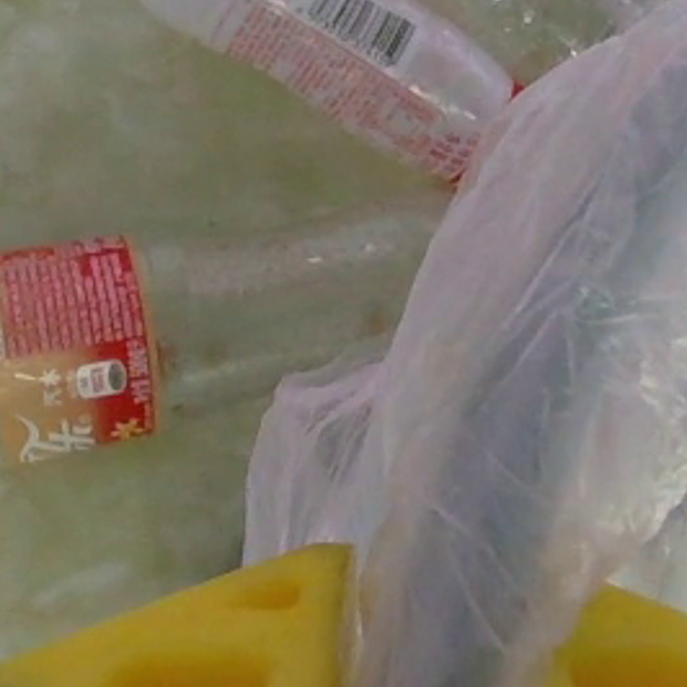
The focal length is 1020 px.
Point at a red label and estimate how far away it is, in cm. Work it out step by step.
Pixel: (63, 311)
Edges: (52, 245), (82, 447)
Span in pixels = √((82 − 52)² + (447 − 245)²) = 204 px
True span ≈ 6.0 cm
Depth = focal length × true span ÷ span in pixels = 1020 × 6.0 ÷ 204 = 30.0 cm
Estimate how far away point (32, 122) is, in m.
0.360
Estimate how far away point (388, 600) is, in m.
0.071
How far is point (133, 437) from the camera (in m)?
0.332
